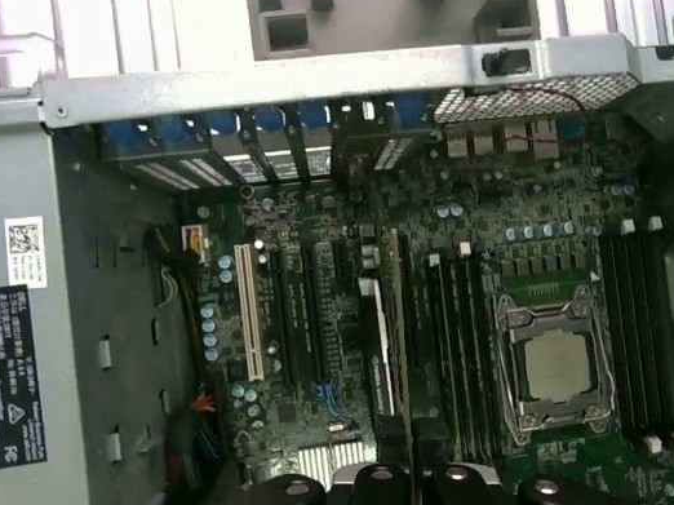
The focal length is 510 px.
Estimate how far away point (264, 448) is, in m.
0.33
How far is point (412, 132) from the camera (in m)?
0.24
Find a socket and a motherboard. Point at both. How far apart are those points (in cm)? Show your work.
Socket: at (553, 367), depth ≈ 34.5 cm
Motherboard: at (533, 217), depth ≈ 35.5 cm
Difference across the image ≈ 10.2 cm
Depth difference = 35.5 - 34.5 = 1.0 cm
Total distance = sqrt(difference across the image^2 + depth difference^2) = sqrt(10.2^2 + 1.0^2) = 10.2 cm
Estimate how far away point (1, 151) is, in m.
0.18
